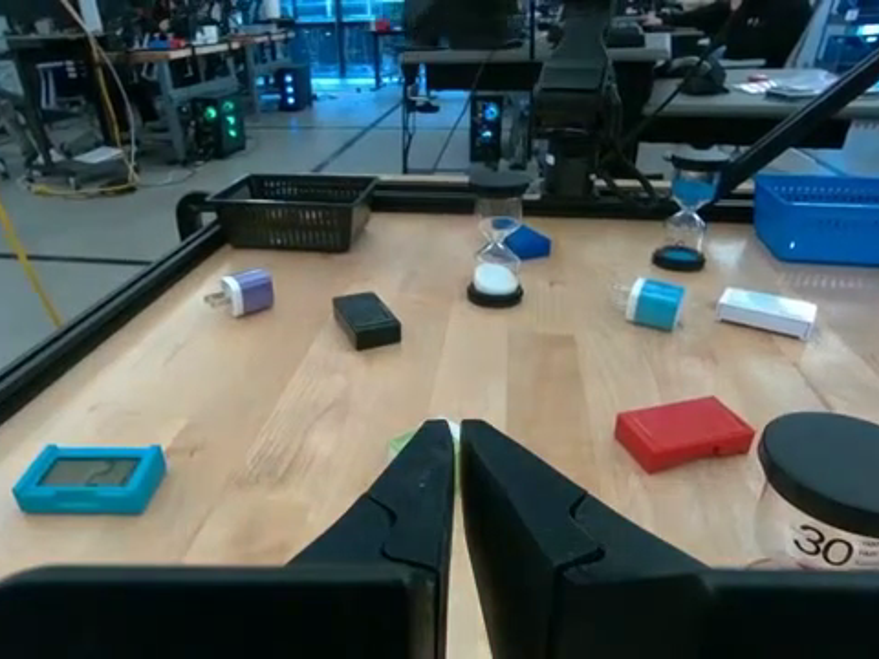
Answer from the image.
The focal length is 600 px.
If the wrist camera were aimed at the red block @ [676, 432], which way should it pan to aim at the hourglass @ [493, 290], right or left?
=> left
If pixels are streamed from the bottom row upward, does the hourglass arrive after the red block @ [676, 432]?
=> yes
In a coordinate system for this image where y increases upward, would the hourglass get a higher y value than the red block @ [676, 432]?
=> yes
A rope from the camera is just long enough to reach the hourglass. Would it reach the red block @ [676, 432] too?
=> yes
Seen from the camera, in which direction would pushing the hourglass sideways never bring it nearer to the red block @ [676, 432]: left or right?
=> left
